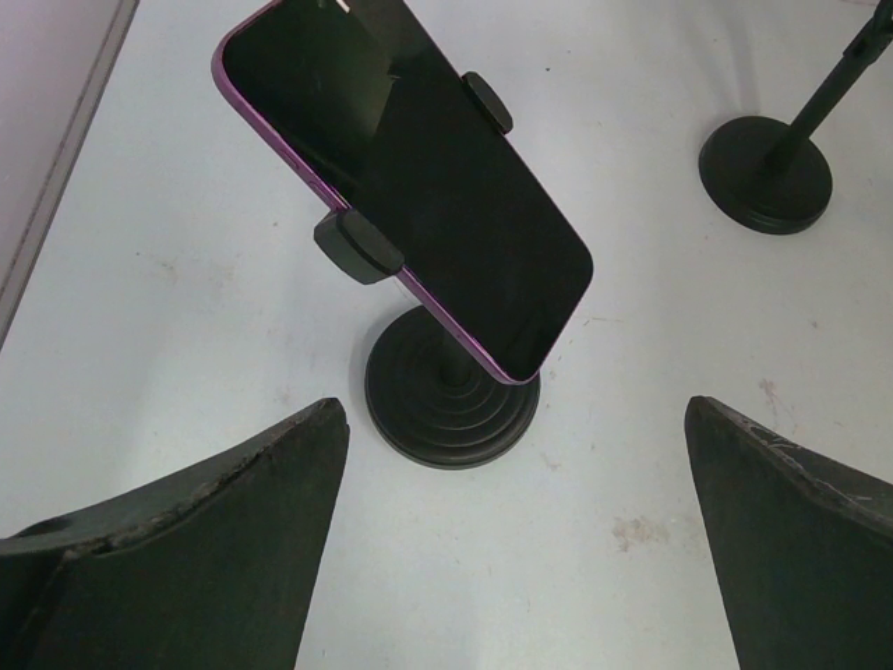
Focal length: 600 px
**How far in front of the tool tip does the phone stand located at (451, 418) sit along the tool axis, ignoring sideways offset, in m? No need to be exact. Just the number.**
0.12

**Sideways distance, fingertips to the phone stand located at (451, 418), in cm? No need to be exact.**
4 to the left

